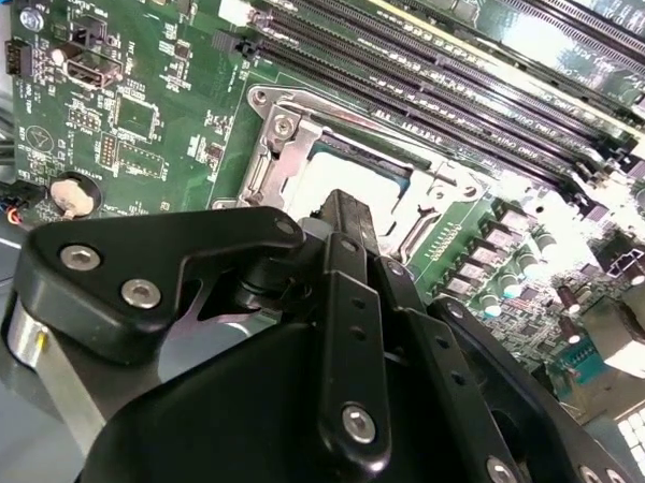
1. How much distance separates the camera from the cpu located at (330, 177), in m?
about 0.176 meters
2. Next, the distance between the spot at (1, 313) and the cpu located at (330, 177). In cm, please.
about 15.8 centimeters
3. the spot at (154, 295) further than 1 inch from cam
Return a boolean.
true
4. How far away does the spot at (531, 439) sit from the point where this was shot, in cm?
about 9.4 centimeters
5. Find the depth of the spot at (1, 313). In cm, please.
about 18.5 centimeters
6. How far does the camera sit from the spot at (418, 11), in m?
about 0.143 meters
